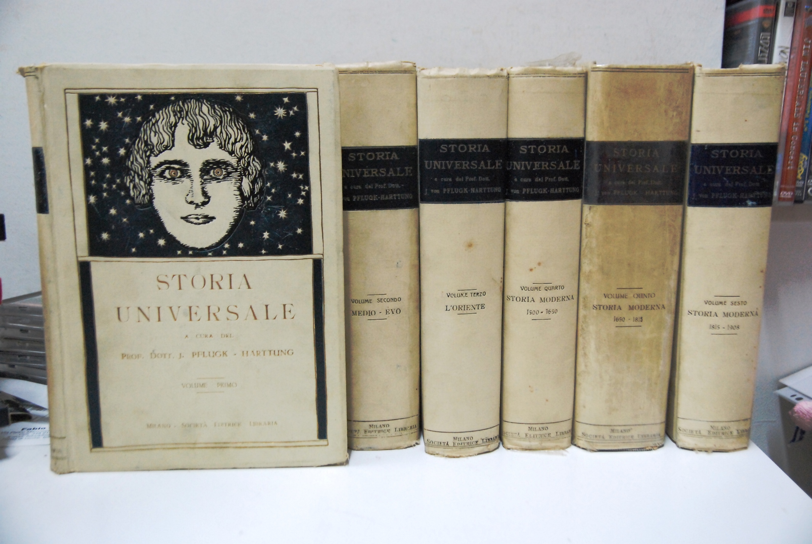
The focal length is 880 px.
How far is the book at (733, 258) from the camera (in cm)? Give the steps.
Opposite edges: (740, 66), (704, 450)
Actual size ≈ 32.5 cm
Size in pixels = √((740 - 704)² + (450 - 66)²) = 386 px
Distance = focal length × actual size / size in pixels = 880 × 32.5 / 386 = 74.1 cm
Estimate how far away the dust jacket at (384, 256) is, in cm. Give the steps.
Opposite edges: (376, 62), (384, 449)
Actual size ≈ 32.8 cm
Size in pixels = √((384 - 376)² + (449 - 62)²) = 387 px
Distance = focal length × actual size / size in pixels = 880 × 32.8 / 387 = 74.6 cm
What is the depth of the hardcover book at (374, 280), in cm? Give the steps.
Opposite edges: (376, 63), (384, 448)
Actual size ≈ 32.6 cm
Size in pixels = √((384 - 376)² + (448 - 63)²) = 385 px
Distance = focal length × actual size / size in pixels = 880 × 32.6 / 385 = 74.5 cm
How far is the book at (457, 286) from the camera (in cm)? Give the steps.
Opposite edges: (462, 68), (462, 455)
Actual size ≈ 32.2 cm
Size in pixels = 455 - 68 = 387 px
Distance = focal length × actual size / size in pixels = 880 × 32.2 / 387 = 73.2 cm
